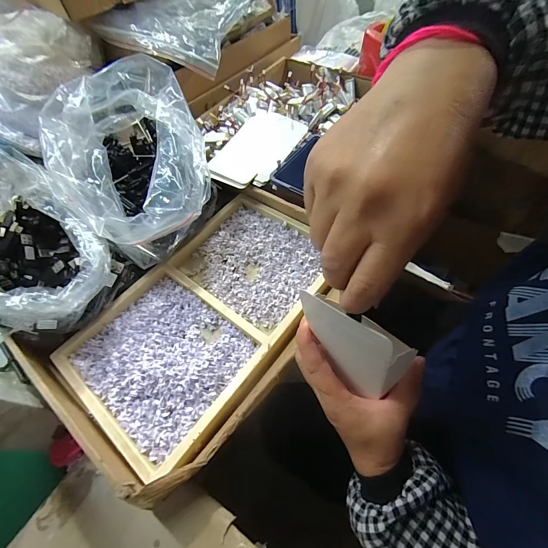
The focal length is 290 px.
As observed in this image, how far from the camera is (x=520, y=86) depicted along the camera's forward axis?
0.161 metres

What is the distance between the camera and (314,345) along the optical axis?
0.784ft

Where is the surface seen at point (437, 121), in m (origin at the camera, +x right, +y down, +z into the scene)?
(0.072, -0.067, 0.127)

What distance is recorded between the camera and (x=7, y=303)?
0.876ft

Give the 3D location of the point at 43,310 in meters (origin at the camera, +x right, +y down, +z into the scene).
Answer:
(-0.224, 0.036, 0.281)

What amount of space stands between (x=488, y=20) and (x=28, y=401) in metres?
0.420

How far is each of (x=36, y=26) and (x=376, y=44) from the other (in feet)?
1.919

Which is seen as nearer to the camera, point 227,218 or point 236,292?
point 236,292

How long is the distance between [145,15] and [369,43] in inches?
15.90

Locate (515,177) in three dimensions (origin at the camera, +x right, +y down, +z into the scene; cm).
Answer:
(21.8, -8.7, 26.1)

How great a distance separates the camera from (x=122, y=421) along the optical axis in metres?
0.286

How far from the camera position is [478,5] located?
5.60 inches

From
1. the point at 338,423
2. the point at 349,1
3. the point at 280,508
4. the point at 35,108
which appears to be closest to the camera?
the point at 338,423

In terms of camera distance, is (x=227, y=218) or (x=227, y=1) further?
(x=227, y=1)

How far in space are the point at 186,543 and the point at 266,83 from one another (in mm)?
711

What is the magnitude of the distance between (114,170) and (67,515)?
414mm

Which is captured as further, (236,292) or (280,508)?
(280,508)

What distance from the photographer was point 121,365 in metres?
0.310

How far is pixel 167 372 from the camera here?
11.77 inches

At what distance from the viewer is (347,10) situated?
1515 millimetres

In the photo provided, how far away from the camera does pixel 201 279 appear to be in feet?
1.273

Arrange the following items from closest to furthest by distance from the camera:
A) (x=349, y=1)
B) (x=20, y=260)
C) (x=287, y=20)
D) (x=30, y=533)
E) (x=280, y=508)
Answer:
(x=30, y=533)
(x=20, y=260)
(x=287, y=20)
(x=280, y=508)
(x=349, y=1)

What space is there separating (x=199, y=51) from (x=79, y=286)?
421 mm
